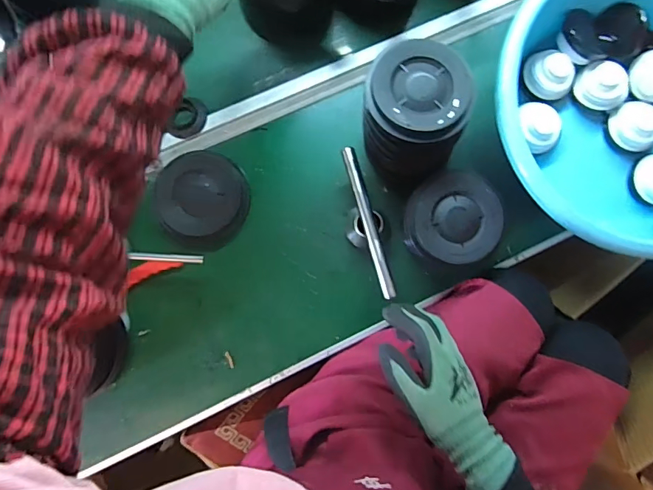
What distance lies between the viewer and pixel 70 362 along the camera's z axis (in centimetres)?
26.8

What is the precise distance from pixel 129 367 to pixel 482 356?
46.5 cm

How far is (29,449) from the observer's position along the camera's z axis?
0.758ft

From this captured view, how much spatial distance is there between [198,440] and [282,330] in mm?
185

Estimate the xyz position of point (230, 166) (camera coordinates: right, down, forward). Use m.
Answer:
(-0.125, -0.107, 0.624)

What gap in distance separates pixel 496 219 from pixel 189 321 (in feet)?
1.403

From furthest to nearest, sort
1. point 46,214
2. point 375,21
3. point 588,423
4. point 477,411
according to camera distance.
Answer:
point 375,21, point 588,423, point 477,411, point 46,214

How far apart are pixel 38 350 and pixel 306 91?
471 mm

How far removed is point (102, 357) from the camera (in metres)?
0.588

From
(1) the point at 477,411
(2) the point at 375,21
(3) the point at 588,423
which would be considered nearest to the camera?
(1) the point at 477,411

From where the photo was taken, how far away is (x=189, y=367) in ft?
2.086

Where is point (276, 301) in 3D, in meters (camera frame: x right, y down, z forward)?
(-0.066, 0.078, 0.640)

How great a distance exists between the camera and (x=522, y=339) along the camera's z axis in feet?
1.725

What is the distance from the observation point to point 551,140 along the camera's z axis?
0.566 metres

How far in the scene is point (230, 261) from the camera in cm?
63.4

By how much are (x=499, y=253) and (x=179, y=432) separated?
0.505 m

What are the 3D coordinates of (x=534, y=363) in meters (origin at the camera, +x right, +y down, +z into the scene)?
(0.263, 0.149, 0.533)

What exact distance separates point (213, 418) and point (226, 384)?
0.219ft

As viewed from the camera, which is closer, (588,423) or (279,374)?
(588,423)

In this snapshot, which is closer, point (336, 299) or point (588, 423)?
point (588, 423)

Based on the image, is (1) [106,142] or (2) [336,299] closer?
(1) [106,142]

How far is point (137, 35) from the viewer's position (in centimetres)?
33.0

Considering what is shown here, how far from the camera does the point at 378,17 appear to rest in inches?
24.10
